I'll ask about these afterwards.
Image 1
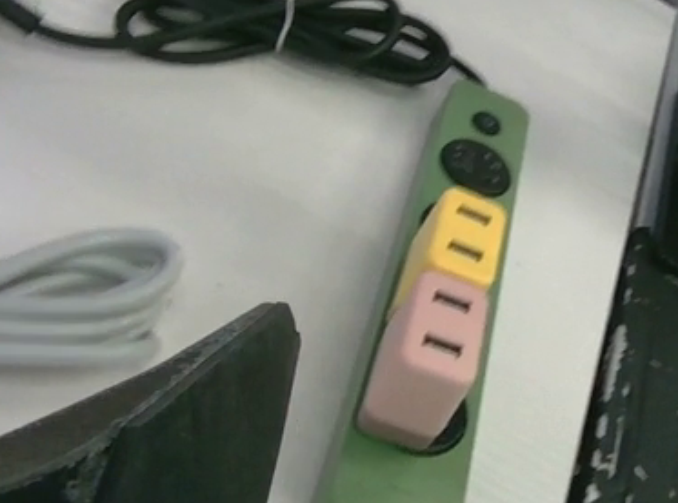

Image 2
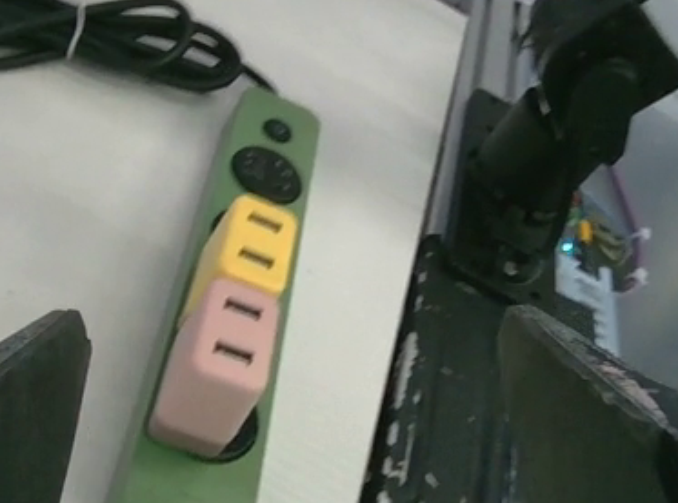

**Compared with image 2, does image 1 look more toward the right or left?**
left

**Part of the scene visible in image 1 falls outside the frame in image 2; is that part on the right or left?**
left

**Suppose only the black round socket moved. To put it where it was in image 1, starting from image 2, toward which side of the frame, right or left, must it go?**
right

